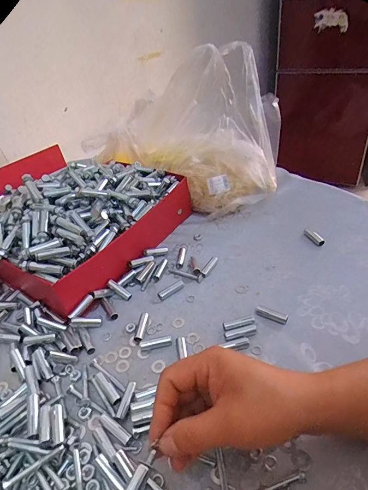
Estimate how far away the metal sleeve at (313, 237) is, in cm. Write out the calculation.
Opposite edges: (305, 229), (323, 245)
Physical span ≈ 3.9 cm
Apparent span = sqrt((323 - 305)^2 + (245 - 229)^2) = 24 px
Focal length ≈ 330 px
Distance from the camera = focal length * physical span / apparent span = 330 * 3.9 / 24 = 53.6 cm
